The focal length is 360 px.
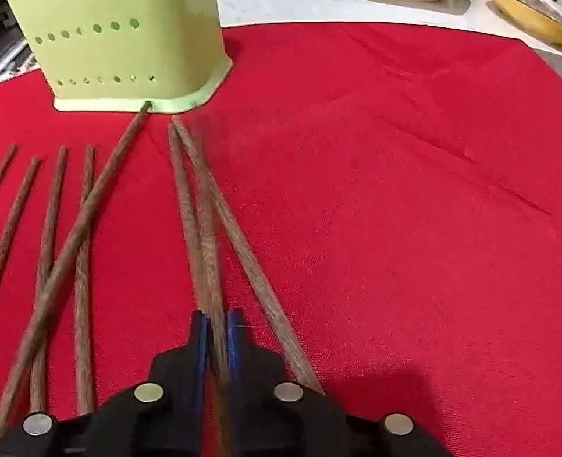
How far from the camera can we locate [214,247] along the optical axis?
15.7 cm

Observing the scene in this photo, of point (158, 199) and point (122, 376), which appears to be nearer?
point (122, 376)

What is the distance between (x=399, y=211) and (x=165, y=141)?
0.14 m

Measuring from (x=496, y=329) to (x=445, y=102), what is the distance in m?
0.16

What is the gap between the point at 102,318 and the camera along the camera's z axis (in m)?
0.14

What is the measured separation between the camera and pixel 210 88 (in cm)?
23.0

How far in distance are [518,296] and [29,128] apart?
1.120 ft

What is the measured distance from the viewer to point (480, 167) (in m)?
0.19

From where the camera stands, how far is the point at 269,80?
9.43 inches

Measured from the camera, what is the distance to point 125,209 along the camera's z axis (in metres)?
0.17

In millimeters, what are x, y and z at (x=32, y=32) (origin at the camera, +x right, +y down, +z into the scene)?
(-167, -142, 179)

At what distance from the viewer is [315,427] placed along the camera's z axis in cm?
6.6

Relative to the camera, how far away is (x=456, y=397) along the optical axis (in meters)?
0.12

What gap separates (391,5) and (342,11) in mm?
76

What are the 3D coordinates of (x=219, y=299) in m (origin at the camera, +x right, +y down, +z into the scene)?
(-0.024, 0.028, 0.140)

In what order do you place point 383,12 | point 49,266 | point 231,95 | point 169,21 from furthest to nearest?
point 383,12, point 231,95, point 169,21, point 49,266

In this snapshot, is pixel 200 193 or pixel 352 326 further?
pixel 200 193

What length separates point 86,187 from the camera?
18.1 cm

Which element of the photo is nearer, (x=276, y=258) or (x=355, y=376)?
(x=355, y=376)

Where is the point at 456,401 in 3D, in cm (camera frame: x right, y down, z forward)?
(7.1, 6.5, 11.6)

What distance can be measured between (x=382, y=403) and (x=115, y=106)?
241 mm

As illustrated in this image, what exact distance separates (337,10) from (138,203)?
314 mm

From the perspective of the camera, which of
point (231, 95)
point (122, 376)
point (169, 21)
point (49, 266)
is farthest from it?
point (231, 95)
